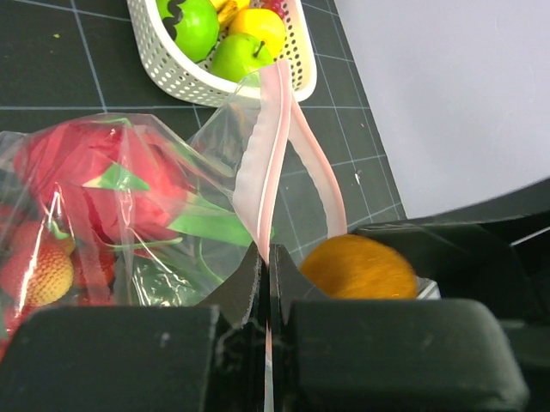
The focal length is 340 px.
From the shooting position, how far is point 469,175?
0.68 metres

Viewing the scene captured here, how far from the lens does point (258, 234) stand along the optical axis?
0.417 ft

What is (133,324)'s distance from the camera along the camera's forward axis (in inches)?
1.30

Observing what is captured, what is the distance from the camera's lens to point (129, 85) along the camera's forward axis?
1.211 feet

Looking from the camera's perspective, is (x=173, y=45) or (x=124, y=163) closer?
(x=124, y=163)

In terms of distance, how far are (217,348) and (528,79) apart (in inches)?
29.38

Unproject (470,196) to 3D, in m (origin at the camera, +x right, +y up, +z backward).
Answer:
(0.397, 0.024, -0.684)

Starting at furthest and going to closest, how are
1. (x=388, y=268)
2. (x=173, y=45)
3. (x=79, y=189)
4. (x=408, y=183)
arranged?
(x=408, y=183) → (x=173, y=45) → (x=79, y=189) → (x=388, y=268)

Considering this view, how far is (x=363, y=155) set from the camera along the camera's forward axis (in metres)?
0.67

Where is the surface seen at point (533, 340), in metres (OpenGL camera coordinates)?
(0.100, -0.051, -0.129)

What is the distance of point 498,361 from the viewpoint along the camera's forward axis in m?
0.03

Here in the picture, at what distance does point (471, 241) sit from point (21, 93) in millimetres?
371

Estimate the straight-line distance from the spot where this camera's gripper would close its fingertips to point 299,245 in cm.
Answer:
34.4

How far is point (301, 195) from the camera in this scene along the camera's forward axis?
1.698 feet

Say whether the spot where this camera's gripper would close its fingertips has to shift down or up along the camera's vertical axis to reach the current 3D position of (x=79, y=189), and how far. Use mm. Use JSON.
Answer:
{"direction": "up", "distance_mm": 33}

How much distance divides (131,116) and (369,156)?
0.48 meters

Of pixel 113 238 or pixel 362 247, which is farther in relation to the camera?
pixel 113 238

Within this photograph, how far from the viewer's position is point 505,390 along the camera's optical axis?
29 millimetres

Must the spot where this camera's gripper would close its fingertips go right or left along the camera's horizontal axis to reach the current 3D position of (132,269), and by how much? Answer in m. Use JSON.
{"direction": "left", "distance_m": 0.114}

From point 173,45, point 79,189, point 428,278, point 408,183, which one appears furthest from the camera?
point 408,183

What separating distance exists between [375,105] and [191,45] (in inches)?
19.54

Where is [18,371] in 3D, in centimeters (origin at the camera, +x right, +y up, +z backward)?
(-2.3, -1.5, -3.0)

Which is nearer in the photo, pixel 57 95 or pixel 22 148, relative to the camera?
pixel 22 148

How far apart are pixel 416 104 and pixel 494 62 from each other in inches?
6.06

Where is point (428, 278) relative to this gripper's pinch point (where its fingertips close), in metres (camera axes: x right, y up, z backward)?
(0.094, -0.024, -0.051)

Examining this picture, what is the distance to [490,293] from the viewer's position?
0.18m
